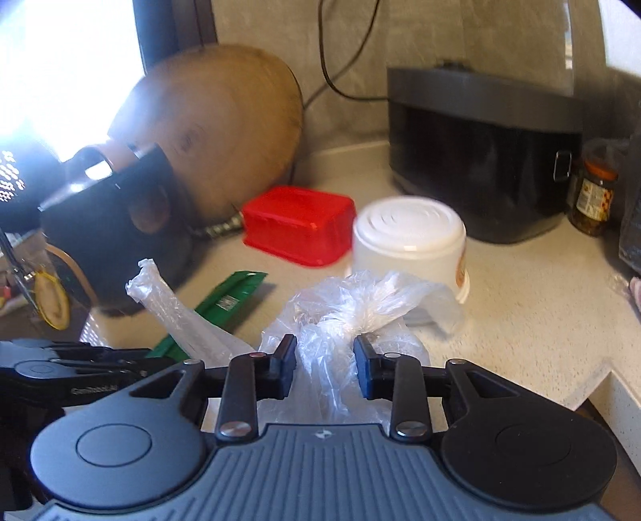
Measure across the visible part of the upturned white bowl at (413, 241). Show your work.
True size ≈ 11.2 cm
Edge pixels: (353, 224), (464, 256)
Size in pixels = √((464 − 353)² + (256 − 224)²) = 116 px
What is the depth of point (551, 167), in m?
0.28
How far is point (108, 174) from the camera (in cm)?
24.3
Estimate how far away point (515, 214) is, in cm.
32.3
